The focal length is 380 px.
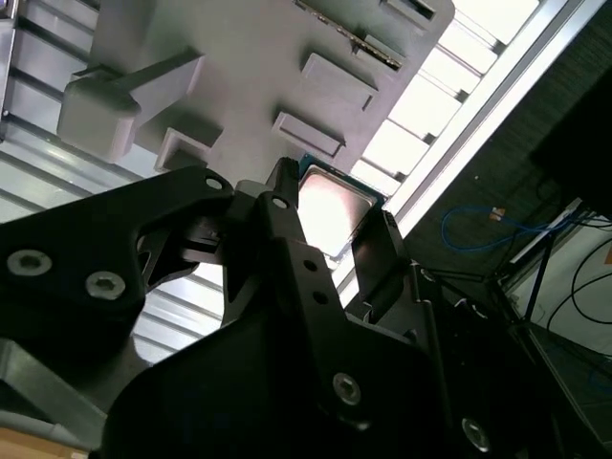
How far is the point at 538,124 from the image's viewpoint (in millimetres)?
1122

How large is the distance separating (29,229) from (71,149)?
1.005 feet

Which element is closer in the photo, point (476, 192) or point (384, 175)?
point (384, 175)

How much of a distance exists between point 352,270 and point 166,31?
0.858 feet

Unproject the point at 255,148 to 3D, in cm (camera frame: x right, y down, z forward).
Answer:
(-4.1, -6.5, 31.2)

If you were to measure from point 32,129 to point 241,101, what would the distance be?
184mm

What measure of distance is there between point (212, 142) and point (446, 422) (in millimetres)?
256

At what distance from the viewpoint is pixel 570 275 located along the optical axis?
4.083 feet

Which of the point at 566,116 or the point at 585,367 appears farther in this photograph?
the point at 585,367

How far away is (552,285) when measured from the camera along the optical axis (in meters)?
1.267

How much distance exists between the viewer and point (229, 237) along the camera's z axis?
112 mm

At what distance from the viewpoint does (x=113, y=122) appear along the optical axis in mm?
162

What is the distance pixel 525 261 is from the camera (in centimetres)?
123.0

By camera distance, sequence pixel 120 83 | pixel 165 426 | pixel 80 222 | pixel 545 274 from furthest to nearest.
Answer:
pixel 545 274
pixel 120 83
pixel 80 222
pixel 165 426

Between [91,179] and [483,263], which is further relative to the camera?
[483,263]

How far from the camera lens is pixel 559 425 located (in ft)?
0.271

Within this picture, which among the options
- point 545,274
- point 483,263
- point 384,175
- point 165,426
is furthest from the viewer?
point 483,263

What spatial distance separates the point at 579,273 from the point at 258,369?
1.493 metres

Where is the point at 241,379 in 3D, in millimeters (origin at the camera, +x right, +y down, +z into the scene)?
(-11, 26, 64)

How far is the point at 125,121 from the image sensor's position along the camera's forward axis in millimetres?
164

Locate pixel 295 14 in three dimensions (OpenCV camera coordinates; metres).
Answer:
(-0.006, -0.147, 0.260)

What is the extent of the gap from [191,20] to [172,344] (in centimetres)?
35.1

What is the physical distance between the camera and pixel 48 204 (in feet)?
1.162
